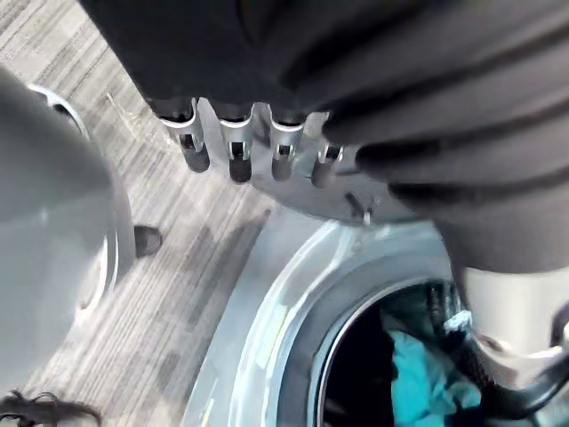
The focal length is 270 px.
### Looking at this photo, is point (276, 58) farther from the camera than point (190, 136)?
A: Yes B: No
B

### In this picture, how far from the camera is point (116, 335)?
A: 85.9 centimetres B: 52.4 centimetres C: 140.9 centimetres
B

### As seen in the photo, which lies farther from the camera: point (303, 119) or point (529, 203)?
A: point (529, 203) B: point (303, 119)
B

